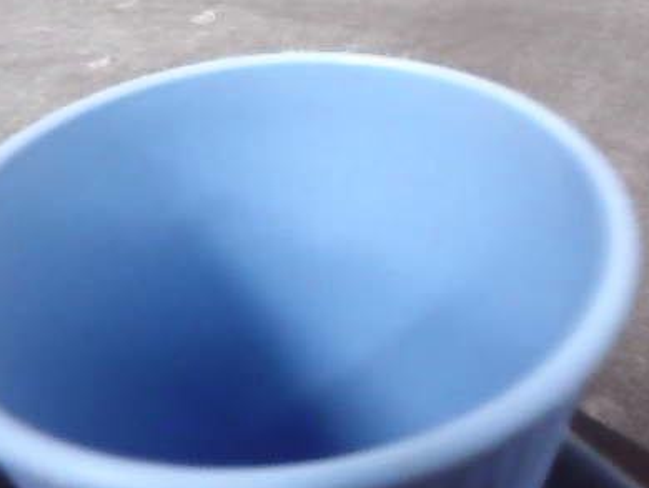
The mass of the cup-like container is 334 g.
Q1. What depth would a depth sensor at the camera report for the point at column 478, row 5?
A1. The camera is 41.0 centimeters from the point at column 478, row 5.

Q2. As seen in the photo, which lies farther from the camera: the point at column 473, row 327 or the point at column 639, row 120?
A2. The point at column 639, row 120 is more distant.

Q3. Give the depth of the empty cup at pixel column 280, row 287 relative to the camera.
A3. 13.6 centimeters.

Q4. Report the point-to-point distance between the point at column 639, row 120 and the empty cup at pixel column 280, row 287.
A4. The distance is about 22.2 centimeters.

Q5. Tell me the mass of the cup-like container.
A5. The cup-like container has a mass of 334 g.

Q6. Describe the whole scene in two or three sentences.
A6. A light blue, round, open-topped container that looks like a cup fills most of the view, seen from above at an angle with a dark shadow inside it. Behind it is a dull grey-brown surface with a few pale marks. The picture is blurry, and something dark shows at the bottom right corner.

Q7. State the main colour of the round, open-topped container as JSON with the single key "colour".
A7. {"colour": "blue"}

